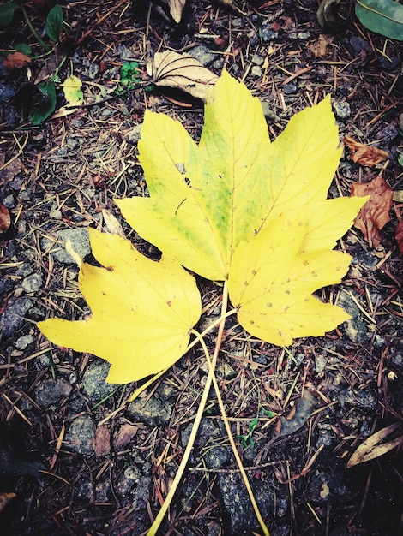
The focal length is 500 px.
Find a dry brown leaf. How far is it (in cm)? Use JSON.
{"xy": [373, 208], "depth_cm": 29.6}
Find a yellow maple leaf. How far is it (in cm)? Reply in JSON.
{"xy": [233, 180], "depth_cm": 26.5}
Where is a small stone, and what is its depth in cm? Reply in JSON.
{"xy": [62, 241], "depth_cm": 30.1}
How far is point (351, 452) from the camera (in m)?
0.266
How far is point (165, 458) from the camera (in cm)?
26.6
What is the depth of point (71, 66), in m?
0.332
